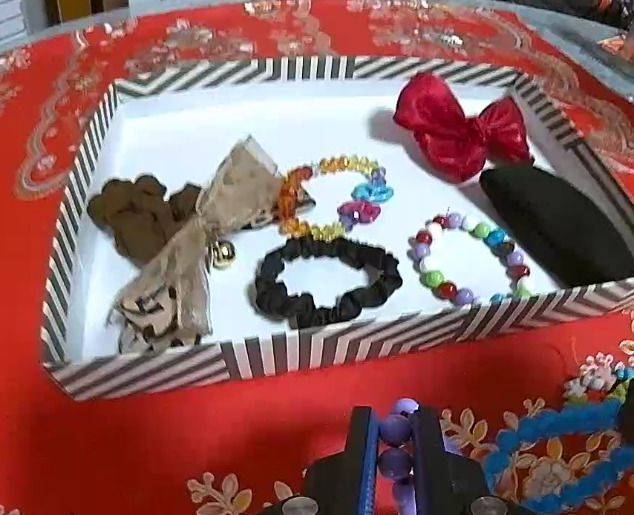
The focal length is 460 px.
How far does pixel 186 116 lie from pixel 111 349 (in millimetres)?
187

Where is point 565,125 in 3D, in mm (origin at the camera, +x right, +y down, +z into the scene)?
(181, -105, 296)

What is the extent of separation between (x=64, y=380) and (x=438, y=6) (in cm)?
58.3

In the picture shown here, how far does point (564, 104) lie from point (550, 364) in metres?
0.308

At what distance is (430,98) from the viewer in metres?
0.289

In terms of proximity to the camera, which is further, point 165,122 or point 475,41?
point 475,41

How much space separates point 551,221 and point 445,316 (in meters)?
0.104

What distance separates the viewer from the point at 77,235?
0.726ft

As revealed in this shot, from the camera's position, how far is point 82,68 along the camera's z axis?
1.292 ft

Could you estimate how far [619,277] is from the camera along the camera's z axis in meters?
0.208

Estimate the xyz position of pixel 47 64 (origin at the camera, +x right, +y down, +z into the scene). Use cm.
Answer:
(-30.2, -21.3, 40.5)

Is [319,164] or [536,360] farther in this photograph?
[319,164]

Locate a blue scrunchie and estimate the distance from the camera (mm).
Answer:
(546, 428), 182 mm

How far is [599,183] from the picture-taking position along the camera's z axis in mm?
267

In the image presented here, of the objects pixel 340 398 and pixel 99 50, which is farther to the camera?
pixel 99 50

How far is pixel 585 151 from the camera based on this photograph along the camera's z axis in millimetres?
277

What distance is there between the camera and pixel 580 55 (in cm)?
51.3

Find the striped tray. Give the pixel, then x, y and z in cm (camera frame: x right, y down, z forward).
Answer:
(278,358), at (-1.6, 4.0, 18.1)

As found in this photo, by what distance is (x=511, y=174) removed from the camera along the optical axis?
25.6 centimetres
